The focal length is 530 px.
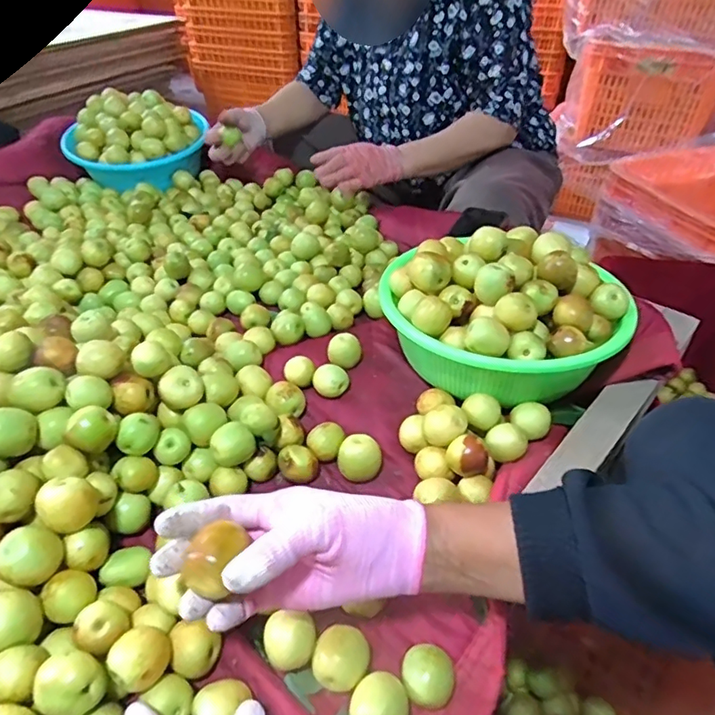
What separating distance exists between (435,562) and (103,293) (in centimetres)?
62.7

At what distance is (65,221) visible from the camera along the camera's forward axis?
91.9 cm

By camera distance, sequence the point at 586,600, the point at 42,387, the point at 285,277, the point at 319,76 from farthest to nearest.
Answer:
1. the point at 319,76
2. the point at 285,277
3. the point at 42,387
4. the point at 586,600

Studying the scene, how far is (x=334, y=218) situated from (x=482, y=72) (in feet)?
1.198

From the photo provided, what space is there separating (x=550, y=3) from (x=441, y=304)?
83.61 inches

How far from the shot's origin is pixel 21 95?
6.705 feet

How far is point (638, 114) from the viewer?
153.7 centimetres

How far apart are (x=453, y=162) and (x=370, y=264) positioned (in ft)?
1.016

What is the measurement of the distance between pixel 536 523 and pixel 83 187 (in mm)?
1032

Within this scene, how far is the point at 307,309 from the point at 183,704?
462mm

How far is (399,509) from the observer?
34.7cm

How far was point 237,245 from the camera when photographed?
854mm

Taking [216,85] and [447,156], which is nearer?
[447,156]

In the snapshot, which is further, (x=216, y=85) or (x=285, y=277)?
(x=216, y=85)

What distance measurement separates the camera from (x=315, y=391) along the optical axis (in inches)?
23.09

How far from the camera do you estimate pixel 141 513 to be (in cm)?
47.6

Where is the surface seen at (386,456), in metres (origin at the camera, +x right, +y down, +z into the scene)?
(0.030, 0.101, 0.544)

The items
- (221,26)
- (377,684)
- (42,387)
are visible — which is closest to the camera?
(377,684)

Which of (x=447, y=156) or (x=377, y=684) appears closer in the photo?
(x=377, y=684)

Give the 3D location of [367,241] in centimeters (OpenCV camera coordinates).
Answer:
(1.6, -17.9, 81.7)

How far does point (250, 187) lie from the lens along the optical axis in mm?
1026

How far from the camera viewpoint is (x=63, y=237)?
0.846m

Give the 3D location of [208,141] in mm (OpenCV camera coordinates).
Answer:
(-274, -396, 970)
